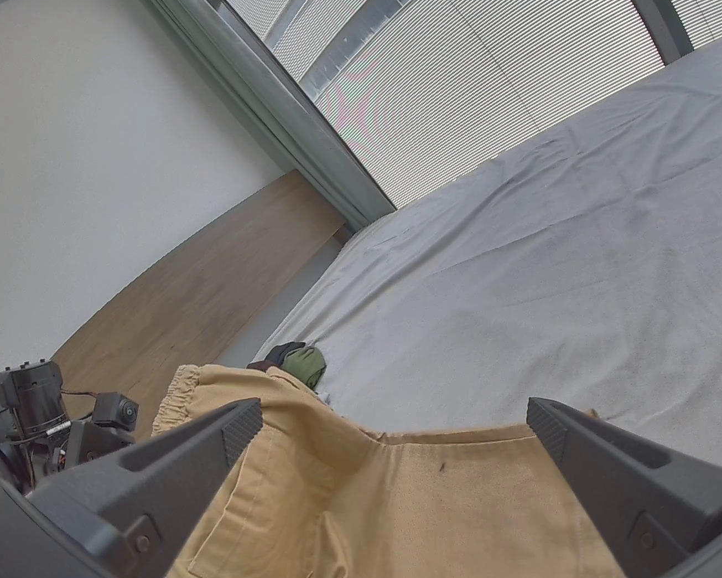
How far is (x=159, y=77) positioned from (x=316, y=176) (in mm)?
1008

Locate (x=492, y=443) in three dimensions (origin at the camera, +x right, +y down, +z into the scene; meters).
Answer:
(0.104, 0.130, 0.207)

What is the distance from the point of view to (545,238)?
0.368 m

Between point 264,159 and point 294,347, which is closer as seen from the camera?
point 294,347

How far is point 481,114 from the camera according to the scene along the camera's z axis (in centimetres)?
93.1

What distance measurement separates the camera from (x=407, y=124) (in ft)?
3.618

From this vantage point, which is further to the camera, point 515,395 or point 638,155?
point 638,155

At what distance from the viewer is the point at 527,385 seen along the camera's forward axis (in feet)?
0.788

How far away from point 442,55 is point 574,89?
0.514m

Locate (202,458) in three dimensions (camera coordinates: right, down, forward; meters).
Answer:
(-0.043, 0.046, 0.067)

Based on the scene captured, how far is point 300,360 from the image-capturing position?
57.0 cm

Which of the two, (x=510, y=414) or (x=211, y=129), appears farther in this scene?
(x=211, y=129)

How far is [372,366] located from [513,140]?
40.27 inches

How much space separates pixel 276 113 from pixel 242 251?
0.666m

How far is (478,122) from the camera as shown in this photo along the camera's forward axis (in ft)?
3.137

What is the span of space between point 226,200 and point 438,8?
117.5 centimetres

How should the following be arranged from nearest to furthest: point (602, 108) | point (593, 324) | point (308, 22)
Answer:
point (593, 324) → point (602, 108) → point (308, 22)

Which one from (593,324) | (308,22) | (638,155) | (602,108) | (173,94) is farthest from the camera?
(173,94)

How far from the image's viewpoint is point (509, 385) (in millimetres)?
256

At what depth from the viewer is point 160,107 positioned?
1057 mm

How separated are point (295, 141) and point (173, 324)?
0.948 m

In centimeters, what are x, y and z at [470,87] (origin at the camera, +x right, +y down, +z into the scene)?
(40.6, -76.5, 88.1)

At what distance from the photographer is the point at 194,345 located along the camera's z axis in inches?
36.13
